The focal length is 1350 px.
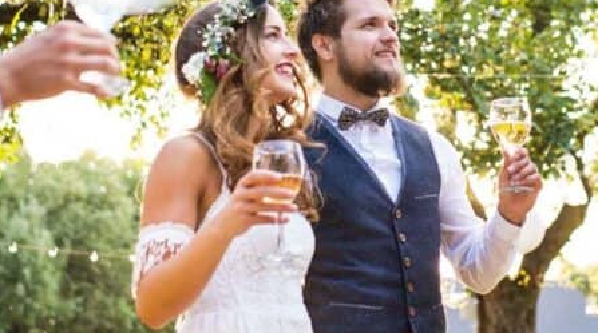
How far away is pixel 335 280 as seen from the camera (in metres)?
3.96

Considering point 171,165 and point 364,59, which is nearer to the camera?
point 171,165

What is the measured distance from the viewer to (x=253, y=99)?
3888mm

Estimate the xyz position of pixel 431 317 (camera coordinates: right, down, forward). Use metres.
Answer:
(0.39, 0.45, 4.00)

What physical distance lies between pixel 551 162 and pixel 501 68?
105 cm

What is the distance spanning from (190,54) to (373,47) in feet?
2.16

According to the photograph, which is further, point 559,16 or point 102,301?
point 102,301

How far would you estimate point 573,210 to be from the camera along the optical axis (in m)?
16.1

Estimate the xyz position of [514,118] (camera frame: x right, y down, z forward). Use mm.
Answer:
(567, -127, 3534)

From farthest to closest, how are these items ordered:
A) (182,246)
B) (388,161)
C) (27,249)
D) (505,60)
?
(27,249) → (505,60) → (388,161) → (182,246)

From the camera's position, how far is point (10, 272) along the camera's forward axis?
51086 mm

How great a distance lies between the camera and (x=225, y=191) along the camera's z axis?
12.2 ft

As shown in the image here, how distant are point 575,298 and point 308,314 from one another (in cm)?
6736

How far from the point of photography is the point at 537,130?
41.5 feet

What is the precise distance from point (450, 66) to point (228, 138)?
344 inches

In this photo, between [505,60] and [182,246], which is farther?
[505,60]

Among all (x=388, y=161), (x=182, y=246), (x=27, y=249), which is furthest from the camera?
(x=27, y=249)

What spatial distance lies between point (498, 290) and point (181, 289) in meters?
12.7

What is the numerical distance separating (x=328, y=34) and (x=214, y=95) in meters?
0.72

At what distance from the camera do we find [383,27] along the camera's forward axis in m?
4.47

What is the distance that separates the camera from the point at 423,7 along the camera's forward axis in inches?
507

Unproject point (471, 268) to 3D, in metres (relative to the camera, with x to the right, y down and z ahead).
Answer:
(0.54, 0.32, 4.24)

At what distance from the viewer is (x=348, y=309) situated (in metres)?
3.93
